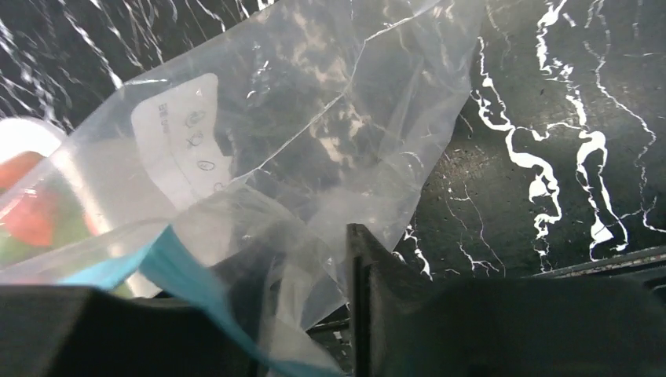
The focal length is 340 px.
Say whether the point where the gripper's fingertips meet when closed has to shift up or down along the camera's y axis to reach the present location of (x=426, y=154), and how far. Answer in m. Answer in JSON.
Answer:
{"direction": "up", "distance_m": 0.050}

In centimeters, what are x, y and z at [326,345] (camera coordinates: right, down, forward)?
(-0.9, 18.7, 41.2)

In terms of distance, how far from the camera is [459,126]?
281 millimetres

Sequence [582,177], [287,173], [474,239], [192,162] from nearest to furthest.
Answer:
[582,177], [474,239], [287,173], [192,162]

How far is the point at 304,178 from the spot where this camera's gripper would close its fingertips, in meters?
0.189

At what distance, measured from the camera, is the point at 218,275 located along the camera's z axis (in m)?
0.090

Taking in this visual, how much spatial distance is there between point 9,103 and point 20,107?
18 mm

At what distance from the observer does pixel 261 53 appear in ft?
1.017

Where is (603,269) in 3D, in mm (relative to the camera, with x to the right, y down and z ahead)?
(228, 65, 284)

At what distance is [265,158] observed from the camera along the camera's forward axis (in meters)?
0.339

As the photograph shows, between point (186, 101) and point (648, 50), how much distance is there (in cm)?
38.2

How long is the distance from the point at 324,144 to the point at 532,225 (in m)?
0.195

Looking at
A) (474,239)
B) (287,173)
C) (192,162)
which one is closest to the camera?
(474,239)

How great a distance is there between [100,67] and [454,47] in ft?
1.194

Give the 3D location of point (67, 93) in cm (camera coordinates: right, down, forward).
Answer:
(-31.0, -11.5, 39.3)

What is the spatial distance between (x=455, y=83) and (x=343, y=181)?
12.9cm

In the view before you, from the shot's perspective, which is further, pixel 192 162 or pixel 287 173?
pixel 192 162

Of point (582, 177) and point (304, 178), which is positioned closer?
point (582, 177)

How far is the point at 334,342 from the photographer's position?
0.405 m

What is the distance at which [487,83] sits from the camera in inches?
10.40

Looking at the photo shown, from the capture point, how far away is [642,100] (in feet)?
0.785

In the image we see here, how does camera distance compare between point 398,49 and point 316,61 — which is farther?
point 316,61

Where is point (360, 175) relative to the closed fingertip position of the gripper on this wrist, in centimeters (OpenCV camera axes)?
(3.4, -3.3, 17.4)

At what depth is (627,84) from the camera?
238 millimetres

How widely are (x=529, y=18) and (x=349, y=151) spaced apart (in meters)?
0.170

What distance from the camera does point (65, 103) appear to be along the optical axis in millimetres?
399

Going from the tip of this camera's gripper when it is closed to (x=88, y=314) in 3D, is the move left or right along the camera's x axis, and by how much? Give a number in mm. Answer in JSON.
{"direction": "left", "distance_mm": 16}
